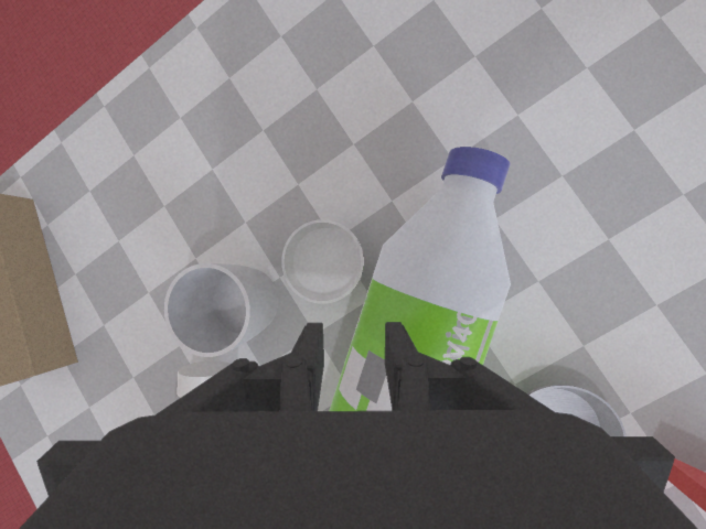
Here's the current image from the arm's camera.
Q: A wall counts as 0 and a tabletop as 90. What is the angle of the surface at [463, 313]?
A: around 70°
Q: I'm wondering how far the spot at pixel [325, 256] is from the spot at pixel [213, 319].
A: around 8.3 centimeters
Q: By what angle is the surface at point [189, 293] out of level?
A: around 88°
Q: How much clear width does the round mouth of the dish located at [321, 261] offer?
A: around 4.7 centimeters
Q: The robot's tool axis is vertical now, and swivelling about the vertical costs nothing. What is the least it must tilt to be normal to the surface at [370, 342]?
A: around 44°
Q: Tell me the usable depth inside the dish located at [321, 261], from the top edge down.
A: around 0.9 centimeters
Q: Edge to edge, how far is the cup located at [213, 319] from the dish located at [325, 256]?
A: around 1.1 centimeters
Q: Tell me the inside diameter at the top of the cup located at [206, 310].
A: around 4.5 centimeters
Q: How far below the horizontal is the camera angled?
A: around 81°
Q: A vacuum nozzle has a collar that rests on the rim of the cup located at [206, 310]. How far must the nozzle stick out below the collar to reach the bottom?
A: around 3.9 centimeters
